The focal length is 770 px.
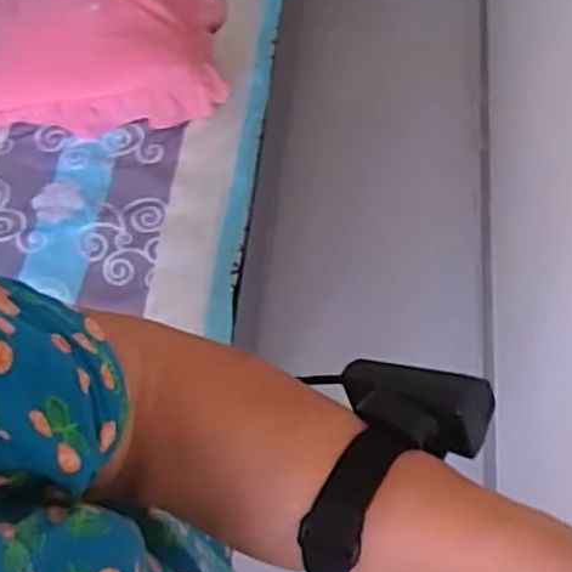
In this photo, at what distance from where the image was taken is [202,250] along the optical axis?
1028mm

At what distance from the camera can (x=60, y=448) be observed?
0.947 ft

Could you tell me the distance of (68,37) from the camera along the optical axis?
107.3cm

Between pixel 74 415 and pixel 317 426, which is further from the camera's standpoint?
pixel 317 426

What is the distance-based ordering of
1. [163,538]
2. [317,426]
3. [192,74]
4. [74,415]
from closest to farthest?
[74,415]
[317,426]
[163,538]
[192,74]

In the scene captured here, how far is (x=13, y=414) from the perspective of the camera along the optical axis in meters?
0.277

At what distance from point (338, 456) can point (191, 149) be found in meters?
0.800

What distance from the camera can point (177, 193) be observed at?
3.399 ft

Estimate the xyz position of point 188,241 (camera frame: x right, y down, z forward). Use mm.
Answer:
(-127, -61, 1029)

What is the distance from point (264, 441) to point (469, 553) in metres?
0.095

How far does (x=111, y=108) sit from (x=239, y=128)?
178 mm

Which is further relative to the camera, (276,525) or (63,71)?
(63,71)

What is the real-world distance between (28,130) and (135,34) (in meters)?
0.205

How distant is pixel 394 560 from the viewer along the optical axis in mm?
316

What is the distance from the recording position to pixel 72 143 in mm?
1097

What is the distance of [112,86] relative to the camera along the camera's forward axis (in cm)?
105.0

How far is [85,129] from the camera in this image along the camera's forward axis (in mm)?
1089

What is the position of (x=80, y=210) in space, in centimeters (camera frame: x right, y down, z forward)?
(-27.6, -10.4, 106.4)

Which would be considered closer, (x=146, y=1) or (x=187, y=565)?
(x=187, y=565)

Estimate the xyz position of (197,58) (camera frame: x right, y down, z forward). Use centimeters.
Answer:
(-12.2, -31.3, 104.6)

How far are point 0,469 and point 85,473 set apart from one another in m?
0.032

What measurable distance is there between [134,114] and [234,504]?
82.6 centimetres

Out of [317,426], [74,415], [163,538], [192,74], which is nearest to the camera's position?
[74,415]
